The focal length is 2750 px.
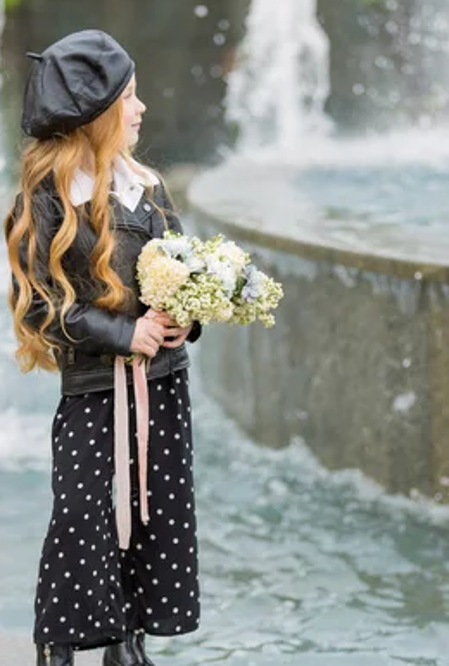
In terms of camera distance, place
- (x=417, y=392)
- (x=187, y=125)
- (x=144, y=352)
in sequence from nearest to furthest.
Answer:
(x=144, y=352)
(x=417, y=392)
(x=187, y=125)

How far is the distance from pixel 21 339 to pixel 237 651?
228 cm

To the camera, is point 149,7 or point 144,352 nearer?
point 144,352

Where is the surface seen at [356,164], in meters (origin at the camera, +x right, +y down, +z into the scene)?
(0.95, -1.21, 19.85)

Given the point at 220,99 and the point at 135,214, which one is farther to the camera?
the point at 220,99

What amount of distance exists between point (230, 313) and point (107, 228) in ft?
1.08

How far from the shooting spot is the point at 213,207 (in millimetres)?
13555

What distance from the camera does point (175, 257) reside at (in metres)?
5.91

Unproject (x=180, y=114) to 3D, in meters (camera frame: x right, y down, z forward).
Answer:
(-0.68, -3.35, 42.36)

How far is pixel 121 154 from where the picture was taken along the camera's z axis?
6129 millimetres

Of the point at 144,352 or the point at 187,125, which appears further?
the point at 187,125

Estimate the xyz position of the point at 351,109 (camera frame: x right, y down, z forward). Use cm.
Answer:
(190, -335, 4126)

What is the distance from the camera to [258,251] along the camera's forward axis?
12.0 metres

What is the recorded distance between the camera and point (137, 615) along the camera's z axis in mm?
6305

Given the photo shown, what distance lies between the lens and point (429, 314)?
33.0ft

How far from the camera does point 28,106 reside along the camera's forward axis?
5995mm

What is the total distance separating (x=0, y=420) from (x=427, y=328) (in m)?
3.60

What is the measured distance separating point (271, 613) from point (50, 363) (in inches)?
104

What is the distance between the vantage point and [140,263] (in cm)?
595

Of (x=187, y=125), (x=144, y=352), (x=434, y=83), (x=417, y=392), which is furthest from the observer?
(x=187, y=125)

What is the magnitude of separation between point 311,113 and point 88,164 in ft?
102

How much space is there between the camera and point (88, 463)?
6119mm

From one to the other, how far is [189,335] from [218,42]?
38.6 m
